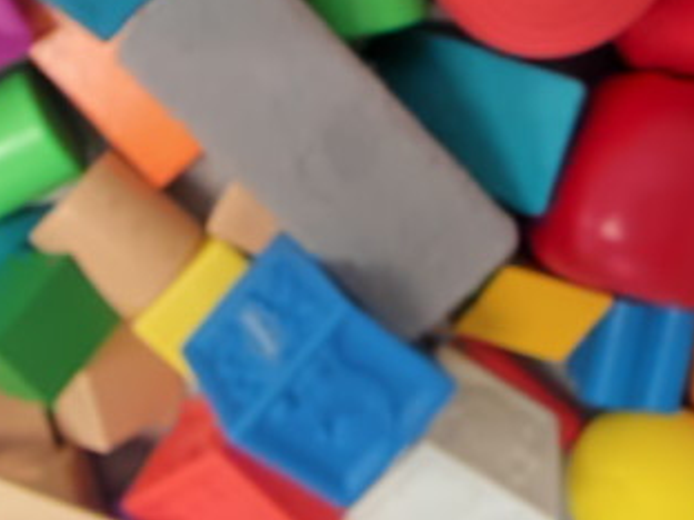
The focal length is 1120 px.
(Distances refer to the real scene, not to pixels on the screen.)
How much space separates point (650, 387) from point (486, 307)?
0.07 meters

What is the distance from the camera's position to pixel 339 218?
0.34m

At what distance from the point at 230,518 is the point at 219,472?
21 millimetres

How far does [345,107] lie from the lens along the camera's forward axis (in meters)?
0.33

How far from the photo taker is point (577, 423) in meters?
0.43

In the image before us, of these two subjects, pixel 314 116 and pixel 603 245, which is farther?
pixel 603 245

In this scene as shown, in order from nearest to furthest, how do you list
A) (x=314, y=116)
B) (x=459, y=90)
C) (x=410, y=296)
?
(x=314, y=116) < (x=410, y=296) < (x=459, y=90)

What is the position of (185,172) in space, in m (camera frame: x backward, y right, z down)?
(-0.405, -0.058, -0.032)

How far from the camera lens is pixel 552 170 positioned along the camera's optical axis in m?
0.36

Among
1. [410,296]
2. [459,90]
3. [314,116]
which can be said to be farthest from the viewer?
[459,90]

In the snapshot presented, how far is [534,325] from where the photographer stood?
39.3cm

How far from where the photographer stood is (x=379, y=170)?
0.34 meters

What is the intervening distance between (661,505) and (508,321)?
0.08 meters

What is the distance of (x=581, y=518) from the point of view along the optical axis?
41.4cm

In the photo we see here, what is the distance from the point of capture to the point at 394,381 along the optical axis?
344 millimetres

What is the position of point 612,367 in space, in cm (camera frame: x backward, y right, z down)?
(-40.5, 9.4, 3.8)

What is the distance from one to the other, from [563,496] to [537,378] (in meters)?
0.05

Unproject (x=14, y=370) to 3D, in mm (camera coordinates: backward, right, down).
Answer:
(-359, -107, 35)

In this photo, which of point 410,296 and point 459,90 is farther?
point 459,90

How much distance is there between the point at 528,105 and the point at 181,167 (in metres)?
0.12

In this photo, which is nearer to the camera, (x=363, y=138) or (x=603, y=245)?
(x=363, y=138)

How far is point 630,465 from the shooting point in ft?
1.31

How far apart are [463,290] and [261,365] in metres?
0.07
